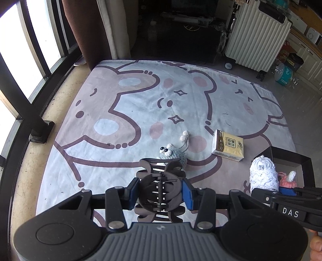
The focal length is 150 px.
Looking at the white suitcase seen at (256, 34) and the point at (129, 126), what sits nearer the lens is the point at (129, 126).
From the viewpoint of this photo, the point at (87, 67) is 53.8 cm away.
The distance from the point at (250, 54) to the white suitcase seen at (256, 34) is 14.9 cm.
